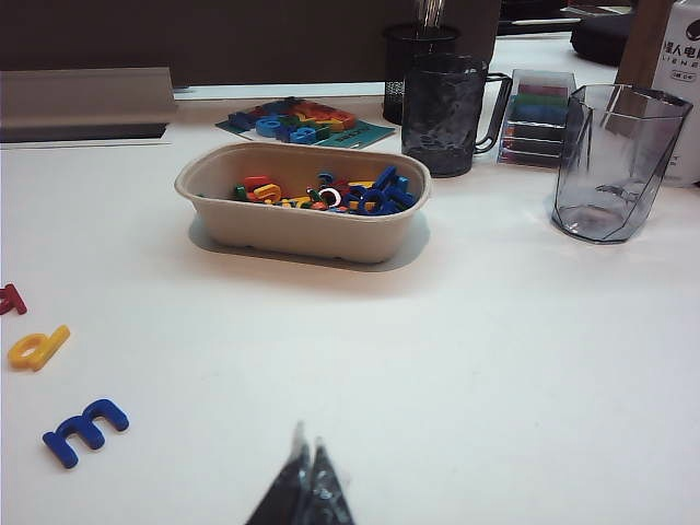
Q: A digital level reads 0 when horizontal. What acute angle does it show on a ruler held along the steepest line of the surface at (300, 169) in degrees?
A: 74
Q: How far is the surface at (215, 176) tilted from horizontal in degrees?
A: 74
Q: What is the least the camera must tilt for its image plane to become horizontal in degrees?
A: 55
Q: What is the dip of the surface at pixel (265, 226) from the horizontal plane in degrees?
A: 75
